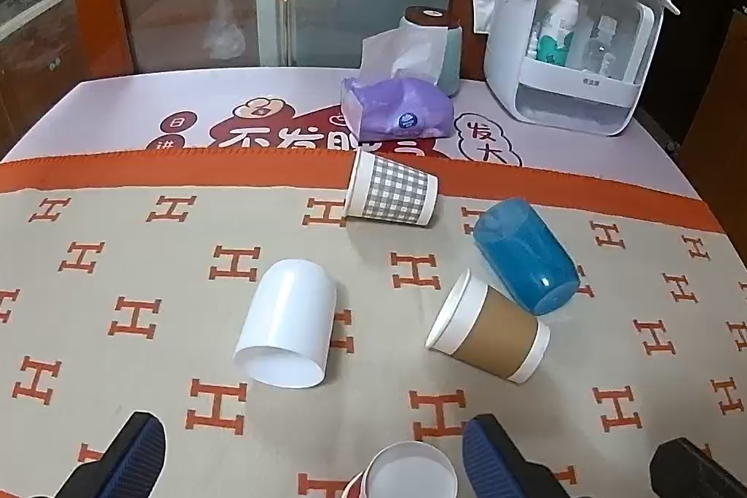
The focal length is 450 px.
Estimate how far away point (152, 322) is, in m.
0.394
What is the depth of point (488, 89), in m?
0.725
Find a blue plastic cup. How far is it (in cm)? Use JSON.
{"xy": [522, 255], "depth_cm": 38.8}
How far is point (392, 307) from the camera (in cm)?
40.8
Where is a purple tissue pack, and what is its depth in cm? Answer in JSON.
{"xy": [397, 108], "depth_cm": 55.7}
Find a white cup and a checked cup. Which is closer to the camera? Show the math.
White cup: pixel (287, 325), depth ≈ 32.6 cm
Checked cup: pixel (391, 190), depth ≈ 43.4 cm
Comparison: 32.6 < 43.4
Closer to the camera: white cup
